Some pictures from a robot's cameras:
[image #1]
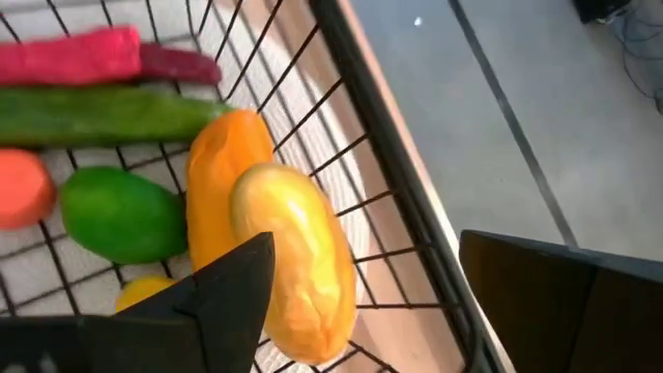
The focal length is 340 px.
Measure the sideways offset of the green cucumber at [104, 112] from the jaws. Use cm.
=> Just about 14.4 cm left.
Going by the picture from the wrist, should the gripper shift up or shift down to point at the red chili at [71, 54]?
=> Looks like up.
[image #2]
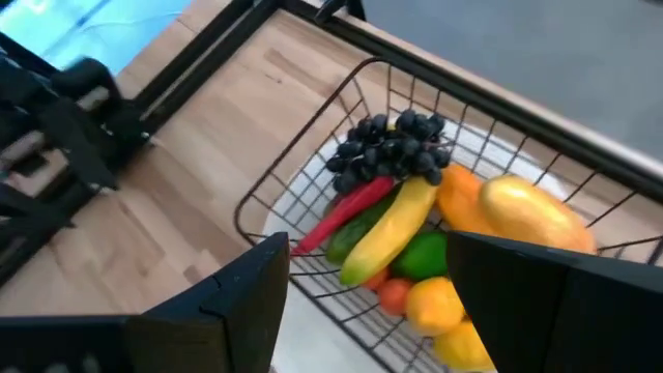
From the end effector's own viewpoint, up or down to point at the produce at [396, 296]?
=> Shift down.
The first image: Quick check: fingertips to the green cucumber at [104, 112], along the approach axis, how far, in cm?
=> Roughly 9.6 cm.
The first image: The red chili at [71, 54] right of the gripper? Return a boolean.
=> False
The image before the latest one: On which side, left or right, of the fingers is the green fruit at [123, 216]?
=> My answer: left.
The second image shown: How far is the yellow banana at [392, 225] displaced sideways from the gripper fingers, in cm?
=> It's 4.2 cm right.
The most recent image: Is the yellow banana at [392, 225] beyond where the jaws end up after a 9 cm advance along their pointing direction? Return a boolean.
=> True
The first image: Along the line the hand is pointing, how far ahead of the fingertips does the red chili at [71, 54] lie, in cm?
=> 8.8 cm along the approach axis.
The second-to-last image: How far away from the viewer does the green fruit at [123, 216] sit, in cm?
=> Close to 17.5 cm.
